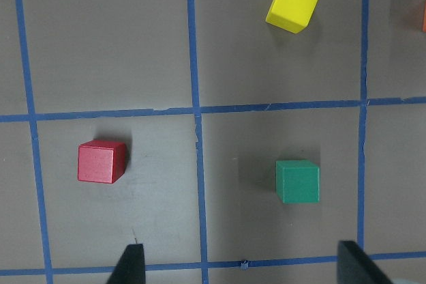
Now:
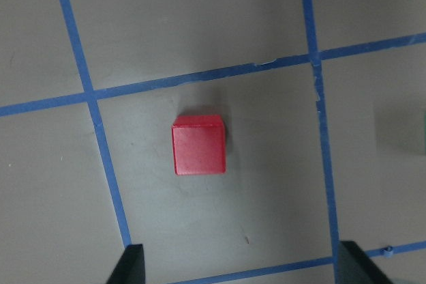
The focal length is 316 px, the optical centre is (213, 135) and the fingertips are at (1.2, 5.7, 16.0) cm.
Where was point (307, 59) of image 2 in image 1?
[191, 111]
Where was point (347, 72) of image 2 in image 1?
[219, 124]
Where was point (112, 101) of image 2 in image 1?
[47, 123]
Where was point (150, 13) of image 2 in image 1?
[83, 66]
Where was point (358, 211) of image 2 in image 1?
[222, 228]
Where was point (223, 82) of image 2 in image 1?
[129, 119]
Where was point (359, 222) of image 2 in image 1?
[223, 237]
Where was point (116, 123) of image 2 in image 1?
[48, 139]
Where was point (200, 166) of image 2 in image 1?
[95, 176]
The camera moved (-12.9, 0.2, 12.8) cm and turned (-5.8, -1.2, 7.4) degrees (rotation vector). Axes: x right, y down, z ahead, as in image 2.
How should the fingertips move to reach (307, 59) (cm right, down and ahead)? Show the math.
Match in image 1: (191, 111)
Lens distortion: small
Corrected for the turn = (191, 111) rotated by (5.8, 1.2, -7.4) degrees = (192, 81)
Shift in x = 192 - 307 = -115 px
Pixels from centre = 192 - 213 = -21 px
Depth = (focal length · move right - pixels from centre · move ahead) / shift = (316 · (-12.9) - (-21) · 12.8) / (-115) = (-4076.4 - (-268.8)) / (-115) = -3807.6 / (-115) = 33.1 cm
Right of the camera = (x - centre x) · depth / focal length = (307 - 213) · 33.1 / 316 = 9.8 cm
Down from the camera = (y - centre y) · depth / focal length = (59 - 135) · 33.1 / 316 = -8.0 cm
Offset = (right, down, depth) - fingertips = (9.8, -8.0, 33.1) - (1.2, 5.7, 16.0) = (8.6, -13.7, 17.1) cm
Between the fingers? no
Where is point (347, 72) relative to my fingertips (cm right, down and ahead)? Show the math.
Match in image 1: (219, 124)
Lens distortion: small
Corrected for the turn = (219, 124) rotated by (5.8, 1.2, -7.4) degrees = (222, 91)
Shift in x = 222 - 347 = -125 px
Pixels from centre = 222 - 213 = 9 px
Depth = (focal length · move right - pixels from centre · move ahead) / shift = (316 · (-12.9) - 9 · 12.8) / (-125) = (-4076.4 - 115.2) / (-125) = -4191.6 / (-125) = 33.5 cm
Right of the camera = (x - centre x) · depth / focal length = (347 - 213) · 33.5 / 316 = 14.2 cm
Down from the camera = (y - centre y) · depth / focal length = (72 - 135) · 33.5 / 316 = -6.7 cm
Offset = (right, down, depth) - fingertips = (14.2, -6.7, 33.5) - (1.2, 5.7, 16.0) = (13.0, -12.4, 17.5) cm
Between the fingers? no
